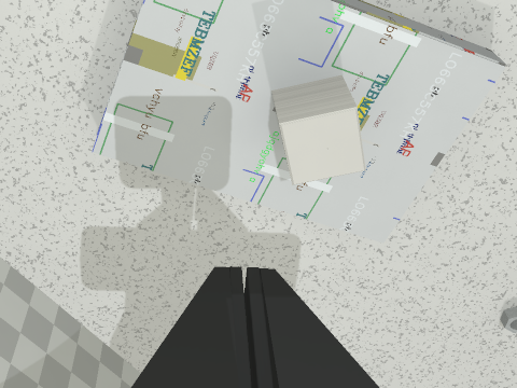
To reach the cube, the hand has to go right.
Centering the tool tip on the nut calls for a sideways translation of 0.216 meters right.
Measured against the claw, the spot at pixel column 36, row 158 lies left.
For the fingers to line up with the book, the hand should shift 0.027 meters right.
